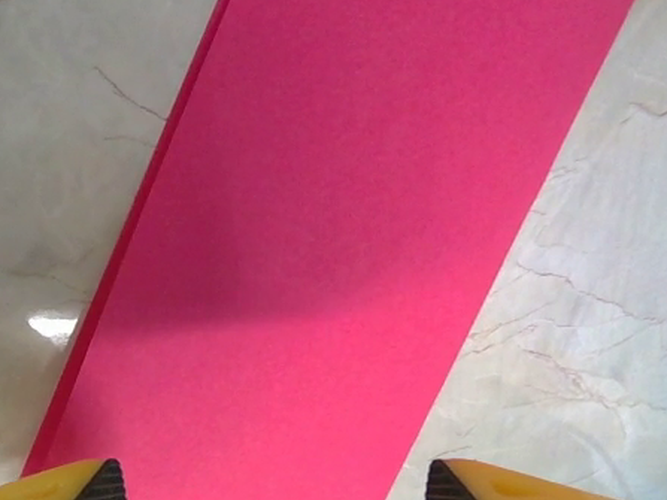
From the camera's point of view, which is nearer: the point at [278, 364] or the point at [106, 112]?
the point at [106, 112]

Could you estimate how far the point at [32, 81] is from the camera? No need to be exact.
around 8 cm

From the camera's point of view, is the point at [73, 418] more than 20 cm away? True or false?
false

Give the depth of the point at [642, 121] relative to the camera. No need to be exact.
around 17 cm

If I'm looking through this camera, how far away is the point at [291, 160]? No need to be exact.
around 11 cm

